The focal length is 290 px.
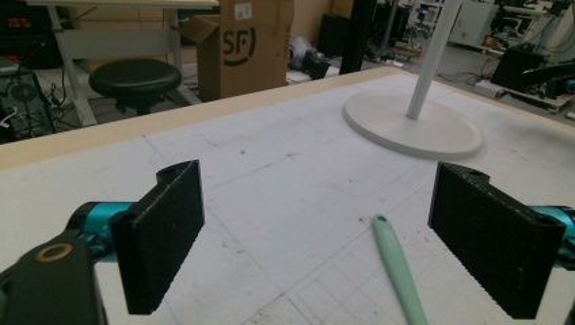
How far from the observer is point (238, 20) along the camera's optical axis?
157.9cm

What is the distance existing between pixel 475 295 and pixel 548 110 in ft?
11.177

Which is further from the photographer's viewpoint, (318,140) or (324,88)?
(324,88)

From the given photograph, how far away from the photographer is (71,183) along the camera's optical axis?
260 mm

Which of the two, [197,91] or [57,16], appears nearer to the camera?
[57,16]

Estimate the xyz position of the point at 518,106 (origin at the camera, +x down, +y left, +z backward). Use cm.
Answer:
(-50.5, -212.0, -265.0)

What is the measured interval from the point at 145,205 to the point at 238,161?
252 mm

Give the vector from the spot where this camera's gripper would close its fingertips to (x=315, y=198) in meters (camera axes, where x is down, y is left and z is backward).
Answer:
(0.029, -0.018, -0.173)

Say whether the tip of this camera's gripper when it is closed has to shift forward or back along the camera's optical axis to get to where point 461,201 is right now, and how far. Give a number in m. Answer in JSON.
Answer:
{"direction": "back", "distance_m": 0.027}

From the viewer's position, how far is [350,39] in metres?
1.441

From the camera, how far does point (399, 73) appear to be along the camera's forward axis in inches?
29.96

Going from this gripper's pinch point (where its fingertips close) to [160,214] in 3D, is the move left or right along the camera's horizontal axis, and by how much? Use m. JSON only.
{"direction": "left", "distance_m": 0.042}

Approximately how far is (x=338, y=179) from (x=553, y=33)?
3.571 metres

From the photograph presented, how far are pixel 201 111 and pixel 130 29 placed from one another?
68.31 inches

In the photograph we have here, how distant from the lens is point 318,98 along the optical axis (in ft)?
1.660

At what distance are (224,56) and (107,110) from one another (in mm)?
711

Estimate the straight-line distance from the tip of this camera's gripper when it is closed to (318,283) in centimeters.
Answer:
12.5

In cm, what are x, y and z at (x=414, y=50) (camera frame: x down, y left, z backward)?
(-149.4, -172.6, -392.8)

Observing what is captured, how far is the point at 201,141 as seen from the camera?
0.348 meters

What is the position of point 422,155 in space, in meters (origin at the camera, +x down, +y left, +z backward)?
(-0.008, -0.174, -0.373)

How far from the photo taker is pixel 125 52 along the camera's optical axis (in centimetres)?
171.6

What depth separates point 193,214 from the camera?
0.093 m

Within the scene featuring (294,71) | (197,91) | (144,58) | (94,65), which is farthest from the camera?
(294,71)

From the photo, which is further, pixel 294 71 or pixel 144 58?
pixel 294 71

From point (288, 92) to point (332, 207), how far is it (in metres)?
0.336

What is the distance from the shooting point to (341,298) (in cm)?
20.0

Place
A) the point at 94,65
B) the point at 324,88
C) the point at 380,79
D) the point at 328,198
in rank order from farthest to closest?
the point at 94,65 → the point at 380,79 → the point at 324,88 → the point at 328,198
